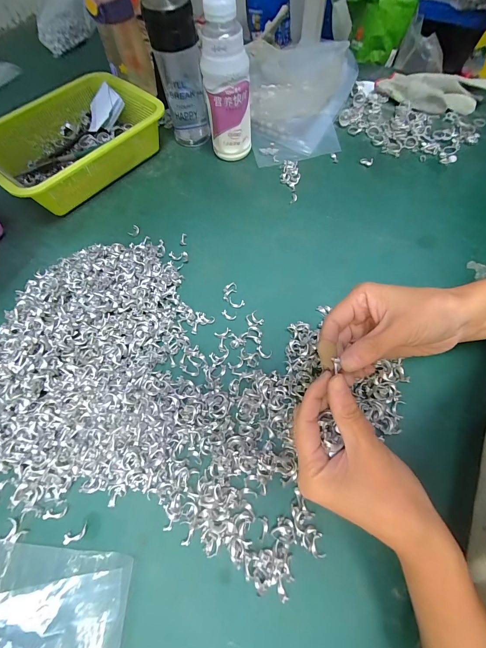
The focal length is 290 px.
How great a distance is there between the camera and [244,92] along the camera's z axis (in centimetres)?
40.4

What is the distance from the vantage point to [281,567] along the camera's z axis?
0.849 ft

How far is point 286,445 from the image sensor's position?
298 mm

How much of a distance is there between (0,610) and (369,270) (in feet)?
1.58

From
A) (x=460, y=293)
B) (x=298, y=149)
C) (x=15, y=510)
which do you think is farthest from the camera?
(x=298, y=149)

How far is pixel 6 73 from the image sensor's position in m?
0.63

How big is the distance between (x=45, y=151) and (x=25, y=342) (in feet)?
1.24

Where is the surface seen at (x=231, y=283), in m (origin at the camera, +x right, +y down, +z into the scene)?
(-0.015, -0.055, 0.385)

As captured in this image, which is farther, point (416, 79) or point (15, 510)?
point (416, 79)

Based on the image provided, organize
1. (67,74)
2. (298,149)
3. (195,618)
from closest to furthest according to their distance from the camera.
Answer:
(195,618), (298,149), (67,74)

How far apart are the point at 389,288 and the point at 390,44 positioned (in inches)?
58.86

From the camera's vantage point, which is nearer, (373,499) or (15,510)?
(373,499)

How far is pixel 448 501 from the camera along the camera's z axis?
0.866ft

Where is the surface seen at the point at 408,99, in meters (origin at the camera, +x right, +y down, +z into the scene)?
(0.314, -0.426, 0.519)

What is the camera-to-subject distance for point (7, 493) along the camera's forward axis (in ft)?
0.97

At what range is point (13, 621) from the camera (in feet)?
0.72

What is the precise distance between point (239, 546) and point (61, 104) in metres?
0.69

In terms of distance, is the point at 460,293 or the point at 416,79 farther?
the point at 416,79

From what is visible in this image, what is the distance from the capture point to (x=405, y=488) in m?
0.17

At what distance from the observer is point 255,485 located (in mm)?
288

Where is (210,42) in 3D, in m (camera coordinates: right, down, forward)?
(-0.040, -0.357, 0.351)

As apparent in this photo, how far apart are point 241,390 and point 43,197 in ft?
1.33

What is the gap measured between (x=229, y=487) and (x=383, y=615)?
0.523 ft
